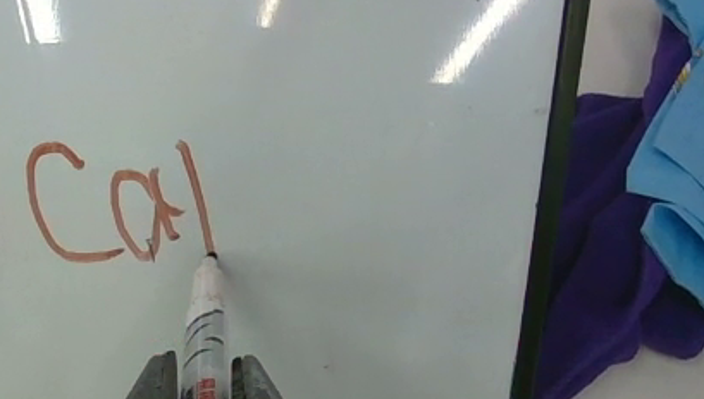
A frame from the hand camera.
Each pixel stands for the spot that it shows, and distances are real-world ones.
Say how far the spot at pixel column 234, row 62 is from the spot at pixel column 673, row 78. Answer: approximately 0.254 m
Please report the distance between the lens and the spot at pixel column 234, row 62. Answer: approximately 0.190 m
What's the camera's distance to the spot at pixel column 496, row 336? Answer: approximately 0.213 m
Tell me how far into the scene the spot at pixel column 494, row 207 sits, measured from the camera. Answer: approximately 0.202 m
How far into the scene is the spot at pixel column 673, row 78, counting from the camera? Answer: approximately 0.376 m
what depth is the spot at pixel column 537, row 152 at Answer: approximately 0.198 m
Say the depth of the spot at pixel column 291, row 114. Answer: approximately 0.194 m
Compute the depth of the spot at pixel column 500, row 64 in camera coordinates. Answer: approximately 0.192 m
